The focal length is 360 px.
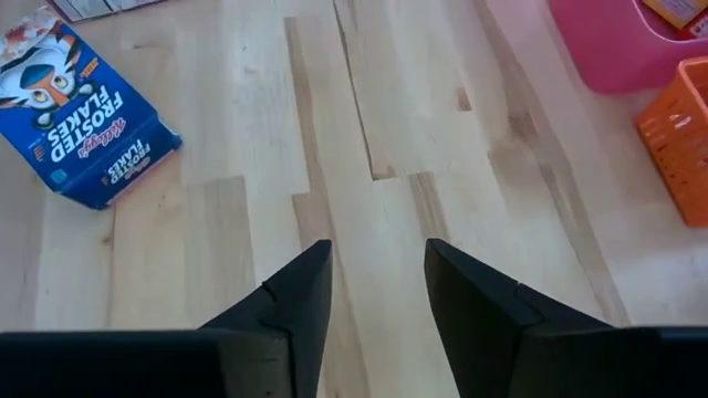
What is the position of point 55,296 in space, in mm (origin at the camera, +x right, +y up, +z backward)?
(-184, -62, -221)

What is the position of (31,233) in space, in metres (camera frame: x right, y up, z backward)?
(-0.209, -0.024, -0.233)

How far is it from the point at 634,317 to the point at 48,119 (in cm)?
38.7

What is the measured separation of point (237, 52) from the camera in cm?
28.4

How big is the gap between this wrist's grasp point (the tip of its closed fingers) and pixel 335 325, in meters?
0.13

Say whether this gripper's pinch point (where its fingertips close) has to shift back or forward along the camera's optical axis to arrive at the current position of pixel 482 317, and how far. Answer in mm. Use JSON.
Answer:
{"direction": "back", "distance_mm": 38}

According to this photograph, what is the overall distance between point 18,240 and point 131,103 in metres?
0.12

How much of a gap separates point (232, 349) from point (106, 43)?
0.33 meters

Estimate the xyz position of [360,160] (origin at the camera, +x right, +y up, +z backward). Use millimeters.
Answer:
(6, 25, -258)

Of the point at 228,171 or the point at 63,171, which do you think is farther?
the point at 228,171

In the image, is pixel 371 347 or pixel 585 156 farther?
pixel 585 156

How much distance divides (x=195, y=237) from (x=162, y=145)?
2.54 inches

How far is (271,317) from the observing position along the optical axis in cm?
6.2

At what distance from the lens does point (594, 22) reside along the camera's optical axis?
264 mm

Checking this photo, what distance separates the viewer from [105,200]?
23.2 cm

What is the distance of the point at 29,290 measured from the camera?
0.728 feet

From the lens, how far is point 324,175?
0.25 m

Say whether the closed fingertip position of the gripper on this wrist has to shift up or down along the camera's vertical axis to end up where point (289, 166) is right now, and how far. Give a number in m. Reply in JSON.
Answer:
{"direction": "up", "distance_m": 0.040}

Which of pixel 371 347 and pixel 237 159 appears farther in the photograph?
pixel 237 159

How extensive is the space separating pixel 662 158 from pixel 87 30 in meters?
0.45

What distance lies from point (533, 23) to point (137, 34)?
0.33 meters

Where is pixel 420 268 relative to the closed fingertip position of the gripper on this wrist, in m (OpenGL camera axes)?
(0.035, -0.028, -0.126)

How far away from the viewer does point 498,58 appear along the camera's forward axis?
0.29 m

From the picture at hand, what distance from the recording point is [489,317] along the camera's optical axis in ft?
0.22

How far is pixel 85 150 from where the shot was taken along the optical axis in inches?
8.32
